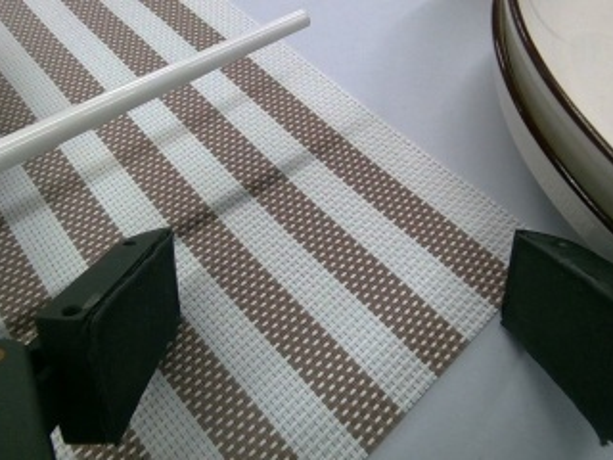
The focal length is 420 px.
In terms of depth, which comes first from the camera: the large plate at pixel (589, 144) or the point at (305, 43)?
The large plate at pixel (589, 144).
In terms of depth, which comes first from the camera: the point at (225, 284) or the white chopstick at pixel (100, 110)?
The white chopstick at pixel (100, 110).
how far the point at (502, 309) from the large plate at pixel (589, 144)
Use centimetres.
Looks like 4.1 centimetres.
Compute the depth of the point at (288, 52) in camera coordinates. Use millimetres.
Maybe 146 millimetres.
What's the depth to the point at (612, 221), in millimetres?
About 77 millimetres.
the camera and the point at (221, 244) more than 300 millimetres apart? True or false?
False.
